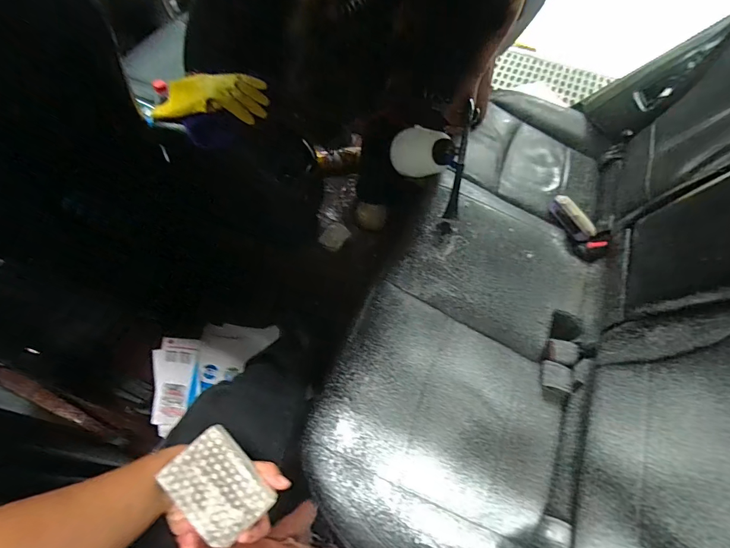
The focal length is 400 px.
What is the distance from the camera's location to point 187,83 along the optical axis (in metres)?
0.840

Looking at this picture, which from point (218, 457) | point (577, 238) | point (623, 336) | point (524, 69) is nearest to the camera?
point (218, 457)

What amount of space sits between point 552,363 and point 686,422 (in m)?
0.256

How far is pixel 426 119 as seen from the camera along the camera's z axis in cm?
88.6

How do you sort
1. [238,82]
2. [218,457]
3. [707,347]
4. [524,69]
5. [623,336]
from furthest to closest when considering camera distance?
[524,69] → [238,82] → [623,336] → [707,347] → [218,457]

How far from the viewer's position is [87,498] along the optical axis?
346 mm

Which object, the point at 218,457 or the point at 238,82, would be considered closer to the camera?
the point at 218,457

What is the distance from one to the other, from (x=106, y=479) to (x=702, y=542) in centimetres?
67.0

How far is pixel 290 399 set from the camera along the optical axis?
70.8 centimetres

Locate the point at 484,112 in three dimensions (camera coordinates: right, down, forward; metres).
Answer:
(0.328, -0.442, 1.105)

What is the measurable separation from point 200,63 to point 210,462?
2.782 ft

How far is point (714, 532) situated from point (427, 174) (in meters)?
0.800

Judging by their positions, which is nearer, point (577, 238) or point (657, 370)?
point (657, 370)

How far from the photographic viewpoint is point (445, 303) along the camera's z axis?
0.842 metres

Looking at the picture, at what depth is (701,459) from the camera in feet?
1.763

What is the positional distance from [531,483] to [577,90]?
2162mm

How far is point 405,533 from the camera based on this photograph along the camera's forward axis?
61.9 centimetres

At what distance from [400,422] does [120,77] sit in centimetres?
76.6

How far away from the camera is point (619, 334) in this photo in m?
0.723

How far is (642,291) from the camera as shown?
720 millimetres

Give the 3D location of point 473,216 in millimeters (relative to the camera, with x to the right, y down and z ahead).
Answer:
(254, -135, 940)

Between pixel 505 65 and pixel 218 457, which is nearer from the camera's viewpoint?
pixel 218 457

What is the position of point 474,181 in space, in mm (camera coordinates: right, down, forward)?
(284, -240, 1045)
